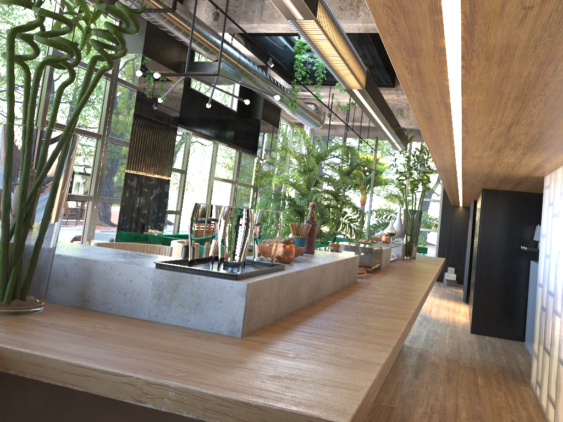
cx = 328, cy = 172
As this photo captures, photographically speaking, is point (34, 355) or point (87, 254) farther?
point (87, 254)

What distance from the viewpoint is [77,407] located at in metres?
1.47

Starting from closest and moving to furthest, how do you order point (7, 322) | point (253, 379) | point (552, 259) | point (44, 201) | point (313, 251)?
point (253, 379), point (7, 322), point (44, 201), point (313, 251), point (552, 259)

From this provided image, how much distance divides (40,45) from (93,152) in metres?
1.48

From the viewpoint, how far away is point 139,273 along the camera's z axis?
147 centimetres

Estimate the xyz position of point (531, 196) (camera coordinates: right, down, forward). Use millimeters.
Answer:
(2825, 347, 6762)

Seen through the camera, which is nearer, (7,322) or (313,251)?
(7,322)

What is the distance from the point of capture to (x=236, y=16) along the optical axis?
6.99 meters

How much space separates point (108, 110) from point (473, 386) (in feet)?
17.9

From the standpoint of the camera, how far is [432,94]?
2.29m

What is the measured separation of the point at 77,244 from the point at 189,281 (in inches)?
28.7

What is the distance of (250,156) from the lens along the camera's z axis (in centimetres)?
1026

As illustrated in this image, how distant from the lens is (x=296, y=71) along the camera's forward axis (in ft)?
31.4

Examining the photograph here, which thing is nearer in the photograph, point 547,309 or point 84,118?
point 547,309

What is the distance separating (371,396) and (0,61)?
5486 mm

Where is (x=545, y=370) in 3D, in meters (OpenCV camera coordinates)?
(1.79, 1.64, 4.03)

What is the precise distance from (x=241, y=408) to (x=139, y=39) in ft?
21.1

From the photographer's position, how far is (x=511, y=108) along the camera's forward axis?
2.39 m

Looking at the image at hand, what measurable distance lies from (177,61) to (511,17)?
657cm

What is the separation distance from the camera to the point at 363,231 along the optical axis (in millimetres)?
13736

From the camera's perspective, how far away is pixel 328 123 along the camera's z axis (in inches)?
537

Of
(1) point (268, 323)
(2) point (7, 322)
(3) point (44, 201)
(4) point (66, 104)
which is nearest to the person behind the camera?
(2) point (7, 322)

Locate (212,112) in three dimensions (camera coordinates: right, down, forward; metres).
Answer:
(-2.11, -1.08, 8.91)
